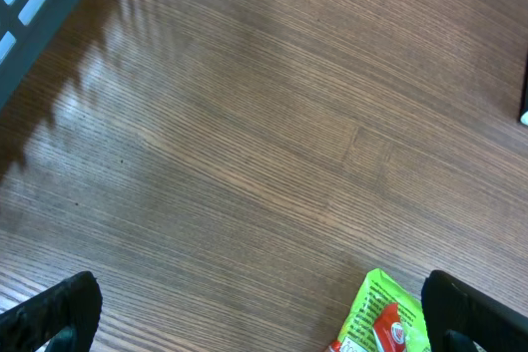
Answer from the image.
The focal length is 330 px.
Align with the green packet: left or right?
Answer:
right
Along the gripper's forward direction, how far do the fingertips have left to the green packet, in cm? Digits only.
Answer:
12.0
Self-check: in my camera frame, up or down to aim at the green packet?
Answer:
down
